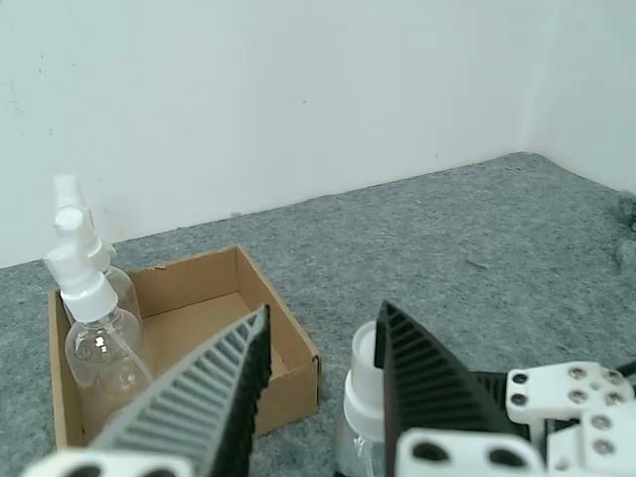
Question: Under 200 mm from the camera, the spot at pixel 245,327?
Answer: yes

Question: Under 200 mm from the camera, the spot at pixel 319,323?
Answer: no

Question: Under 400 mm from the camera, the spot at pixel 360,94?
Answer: no

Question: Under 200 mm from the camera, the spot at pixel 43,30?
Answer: no

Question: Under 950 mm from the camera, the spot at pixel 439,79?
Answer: yes

